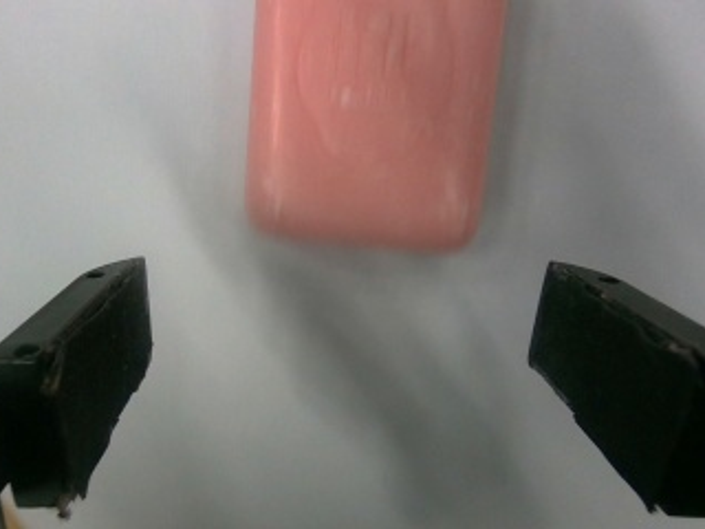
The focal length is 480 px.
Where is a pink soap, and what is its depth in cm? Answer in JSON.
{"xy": [375, 69], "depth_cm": 9.7}
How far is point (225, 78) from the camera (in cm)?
13.0
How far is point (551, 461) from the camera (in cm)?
14.0
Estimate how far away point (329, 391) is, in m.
0.142
